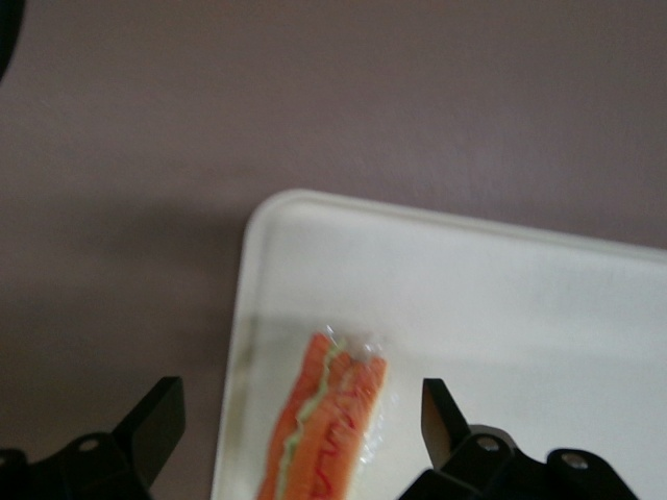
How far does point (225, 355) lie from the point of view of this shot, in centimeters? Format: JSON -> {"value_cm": 26.6}
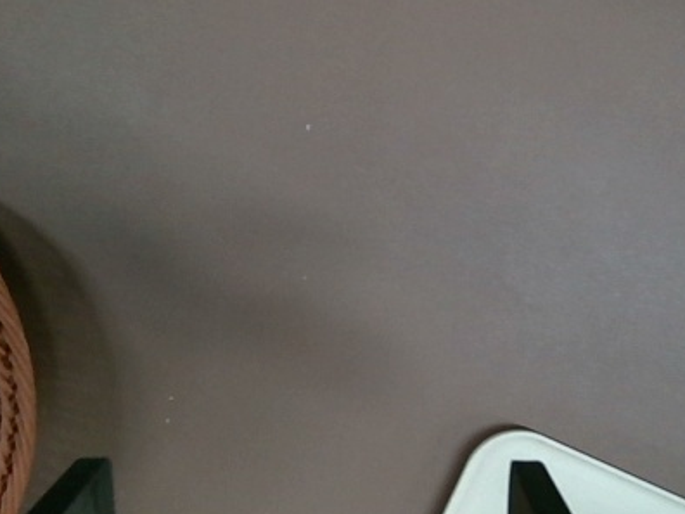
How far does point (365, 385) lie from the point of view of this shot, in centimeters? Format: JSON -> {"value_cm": 40.6}
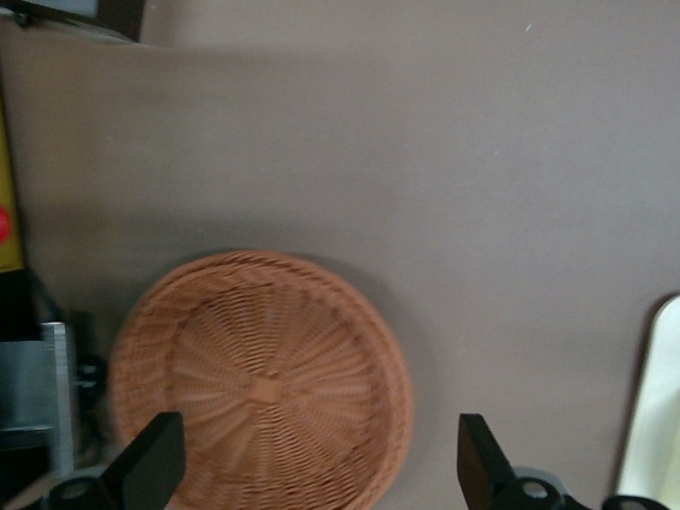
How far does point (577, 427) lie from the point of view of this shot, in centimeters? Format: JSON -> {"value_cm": 45.6}
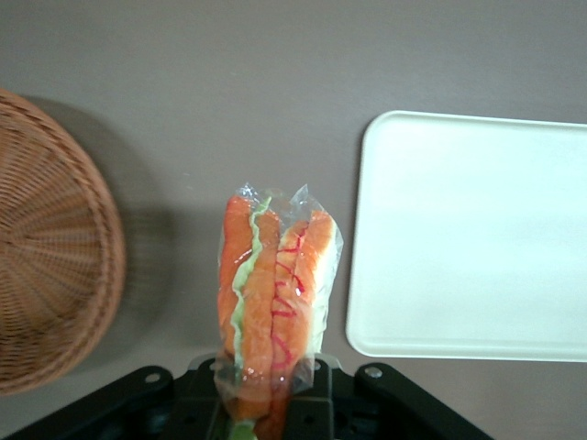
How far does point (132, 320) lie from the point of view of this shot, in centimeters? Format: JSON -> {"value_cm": 38.7}
